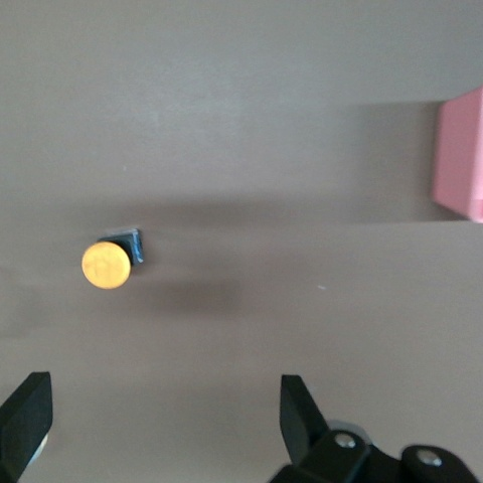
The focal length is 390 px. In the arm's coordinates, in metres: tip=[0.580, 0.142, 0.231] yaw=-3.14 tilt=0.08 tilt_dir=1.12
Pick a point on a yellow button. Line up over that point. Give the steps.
Yellow button: pixel (108, 265)
Going straight down, the gripper lands at: (191, 258)
Offset right in the image ≈ -0.065 m
Offset up in the image ≈ 0.012 m
Image right, in the arm's axes = (cos(yaw), sin(yaw)) = (cos(-3.14), sin(-3.14)) = (-1.000, -0.002)
Image up, in the arm's axes = (-sin(yaw), cos(yaw)) = (0.002, -1.000)
Move = offset right × image right + offset up × image up = -0.065 × (-1.000, -0.002) + 0.012 × (0.002, -1.000) = (0.065, -0.012) m
Target = tip + move = (0.580, 0.142) + (0.065, -0.012) = (0.645, 0.130) m
Distance to move = √(0.065² + (-0.012)²) = 0.066 m
Lined up before the move (within 0.02 m)? 0.066 ≥ 0.02, so no
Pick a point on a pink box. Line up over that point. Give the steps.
Pink box: pixel (479, 151)
Going straight down, the gripper lands at: (191, 258)
Offset right in the image ≈ 0.226 m
Offset up in the image ≈ 0.100 m
Image right, in the arm's axes = (cos(yaw), sin(yaw)) = (cos(-3.14), sin(-3.14)) = (-1.000, -0.002)
Image up, in the arm's axes = (-sin(yaw), cos(yaw)) = (0.002, -1.000)
Move = offset right × image right + offset up × image up = 0.226 × (-1.000, -0.002) + 0.100 × (0.002, -1.000) = (-0.226, -0.100) m
Target = tip + move = (0.580, 0.142) + (-0.226, -0.100) = (0.354, 0.042) m
Distance to move = √((-0.226)² + (-0.100)²) = 0.247 m
Lined up before the move (within 0.02 m)? 0.247 ≥ 0.02, so no
